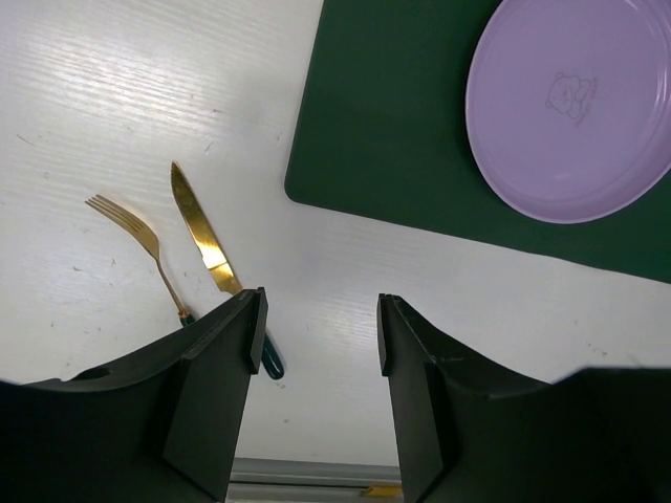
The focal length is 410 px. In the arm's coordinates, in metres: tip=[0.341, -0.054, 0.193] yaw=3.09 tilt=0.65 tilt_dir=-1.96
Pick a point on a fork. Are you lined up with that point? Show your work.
Fork: at (120, 215)
Spot straight below the gripper: (272, 213)
Error right in the picture ≈ -0.107 m
Error up in the picture ≈ 0.005 m
Picture right, in the arm's axes = (cos(yaw), sin(yaw)) = (cos(3.09), sin(3.09)) = (-0.999, 0.052)
Picture up, in the arm's axes = (-sin(yaw), cos(yaw)) = (-0.052, -0.999)
Move = error right × picture right + error up × picture up = -0.107 × (-0.999, 0.052) + 0.005 × (-0.052, -0.999) = (0.107, -0.011) m
New position = tip + move = (0.341, -0.054) + (0.107, -0.011) = (0.448, -0.065) m
Length of the move = √(0.107² + (-0.011)²) = 0.108 m
Lined up (within 0.02 m)? 0.108 ≥ 0.02, so no
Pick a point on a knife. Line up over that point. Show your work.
Knife: at (217, 264)
Spot straight below the gripper: (272, 213)
Error right in the picture ≈ -0.044 m
Error up in the picture ≈ -0.038 m
Picture right, in the arm's axes = (cos(yaw), sin(yaw)) = (cos(3.09), sin(3.09)) = (-0.999, 0.052)
Picture up, in the arm's axes = (-sin(yaw), cos(yaw)) = (-0.052, -0.999)
Move = error right × picture right + error up × picture up = -0.044 × (-0.999, 0.052) + (-0.038) × (-0.052, -0.999) = (0.046, 0.036) m
New position = tip + move = (0.341, -0.054) + (0.046, 0.036) = (0.387, -0.018) m
Length of the move = √(0.046² + 0.036²) = 0.058 m
Lined up before the move (within 0.02 m)? 0.058 ≥ 0.02, so no
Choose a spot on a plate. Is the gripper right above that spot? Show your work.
Plate: at (569, 121)
Spot straight below the gripper: (272, 213)
Error right in the picture ≈ 0.246 m
Error up in the picture ≈ 0.072 m
Picture right, in the arm's axes = (cos(yaw), sin(yaw)) = (cos(3.09), sin(3.09)) = (-0.999, 0.052)
Picture up, in the arm's axes = (-sin(yaw), cos(yaw)) = (-0.052, -0.999)
Move = error right × picture right + error up × picture up = 0.246 × (-0.999, 0.052) + 0.072 × (-0.052, -0.999) = (-0.249, -0.059) m
New position = tip + move = (0.341, -0.054) + (-0.249, -0.059) = (0.092, -0.113) m
Length of the move = √((-0.249)² + (-0.059)²) = 0.256 m
Lined up (within 0.02 m)? 0.256 ≥ 0.02, so no
